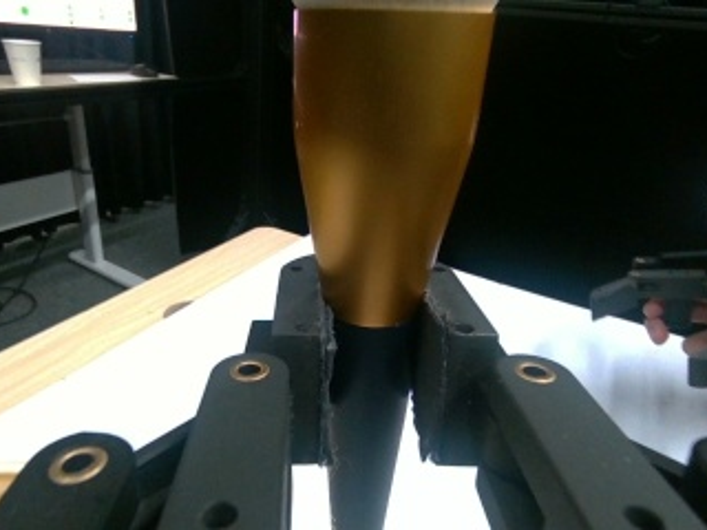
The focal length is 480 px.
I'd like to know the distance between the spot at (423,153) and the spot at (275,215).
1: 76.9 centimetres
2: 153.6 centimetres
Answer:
2: 153.6 centimetres
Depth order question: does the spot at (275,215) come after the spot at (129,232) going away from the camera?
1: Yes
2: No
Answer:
2: No
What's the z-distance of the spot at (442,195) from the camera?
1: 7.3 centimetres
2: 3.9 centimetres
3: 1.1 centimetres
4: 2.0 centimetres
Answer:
1: 7.3 centimetres
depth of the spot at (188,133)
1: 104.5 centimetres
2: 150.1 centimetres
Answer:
2: 150.1 centimetres
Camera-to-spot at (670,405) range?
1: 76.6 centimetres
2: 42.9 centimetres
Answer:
2: 42.9 centimetres
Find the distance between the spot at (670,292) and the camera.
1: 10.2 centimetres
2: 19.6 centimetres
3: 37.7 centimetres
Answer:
3: 37.7 centimetres
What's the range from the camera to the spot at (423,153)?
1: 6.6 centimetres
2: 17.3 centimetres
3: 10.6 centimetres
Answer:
1: 6.6 centimetres
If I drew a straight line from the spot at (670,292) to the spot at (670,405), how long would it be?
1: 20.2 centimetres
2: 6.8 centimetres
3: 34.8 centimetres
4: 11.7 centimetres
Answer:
4: 11.7 centimetres
